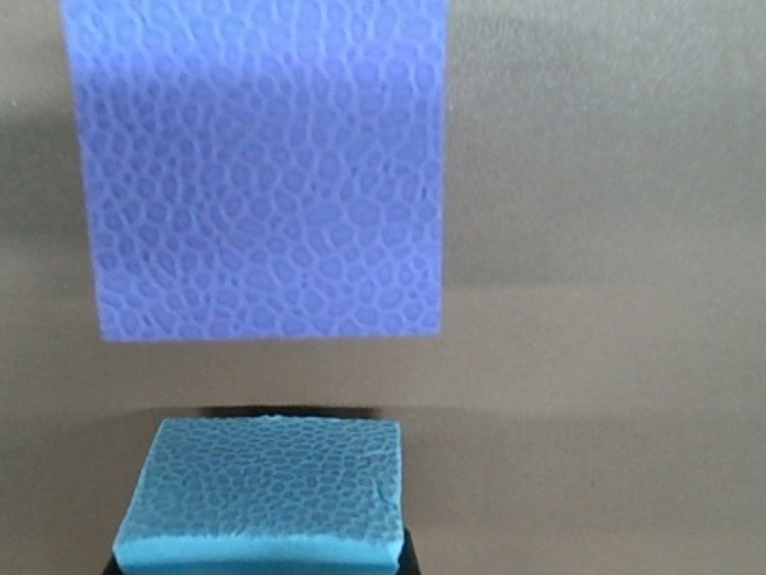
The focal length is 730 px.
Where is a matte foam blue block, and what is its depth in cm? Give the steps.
Location: (261, 104)
Endpoints: (81, 155), (441, 148)
Span in the image = √((441 − 81)² + (155 − 148)²) = 360 px
Actual span ≈ 8.5 cm
Depth = focal length × actual span ÷ span in the image = 730 × 8.5 ÷ 360 = 17.2 cm
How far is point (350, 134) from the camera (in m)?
0.170
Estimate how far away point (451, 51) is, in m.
0.165
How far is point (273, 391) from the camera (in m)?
0.190
